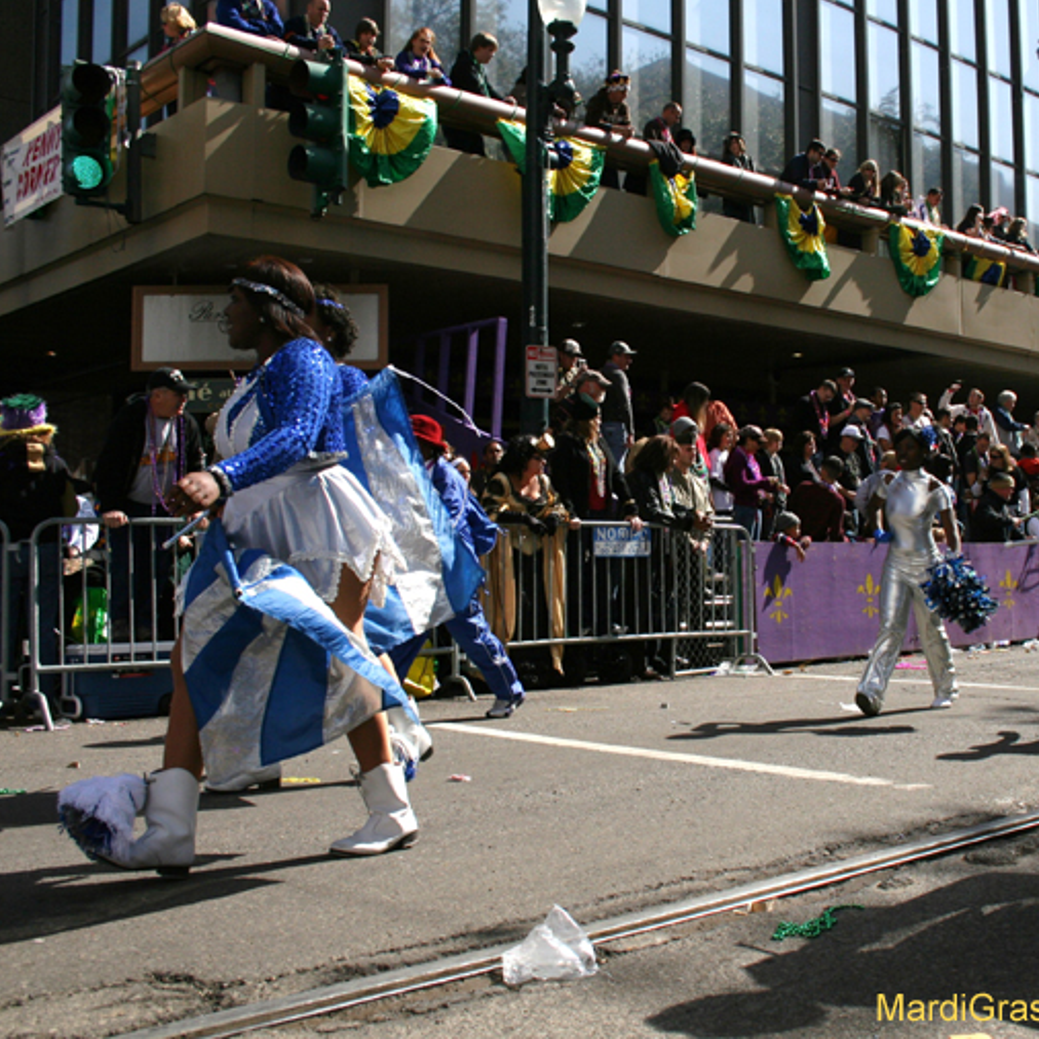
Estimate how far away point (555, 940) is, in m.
3.258
